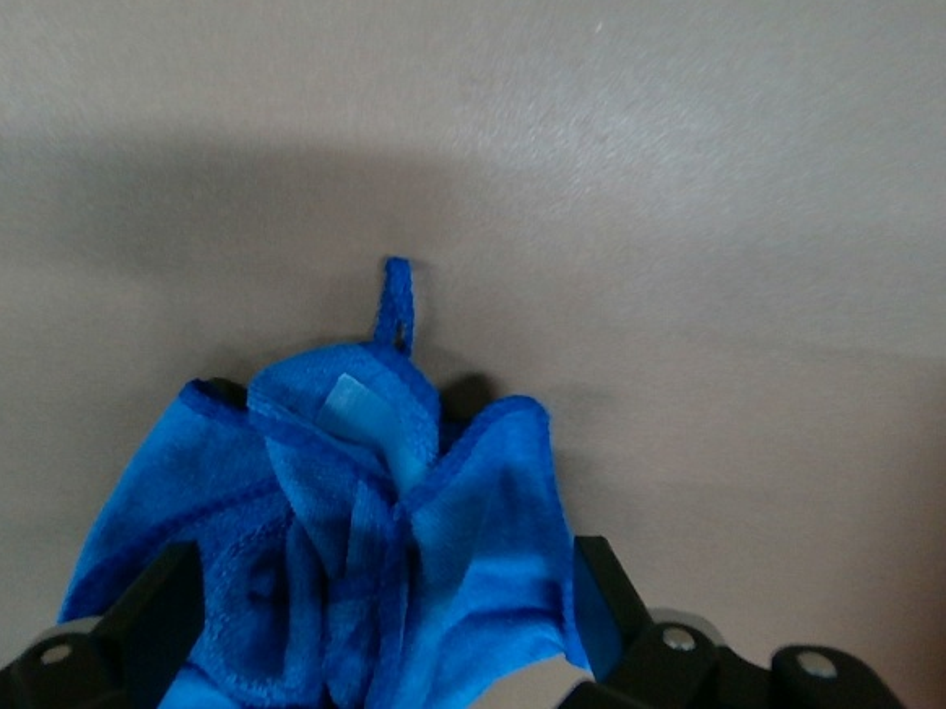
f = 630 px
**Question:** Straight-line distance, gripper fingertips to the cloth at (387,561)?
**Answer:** 1.9 centimeters

